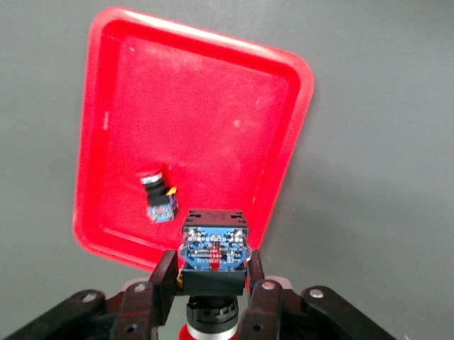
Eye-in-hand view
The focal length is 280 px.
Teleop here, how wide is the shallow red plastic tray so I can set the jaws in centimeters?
26.7 cm.
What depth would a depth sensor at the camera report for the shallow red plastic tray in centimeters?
35.2 cm.
